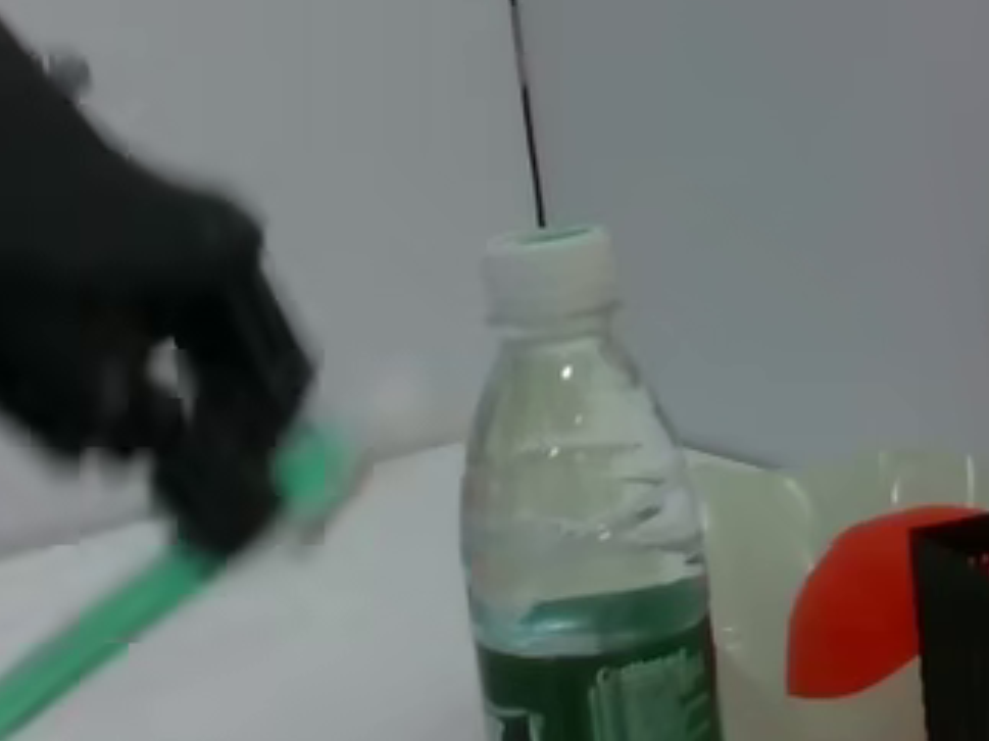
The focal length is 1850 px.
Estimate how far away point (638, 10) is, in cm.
89.1
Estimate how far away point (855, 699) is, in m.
0.47
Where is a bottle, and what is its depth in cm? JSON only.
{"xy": [583, 515], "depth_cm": 43.3}
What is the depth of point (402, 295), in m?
0.99
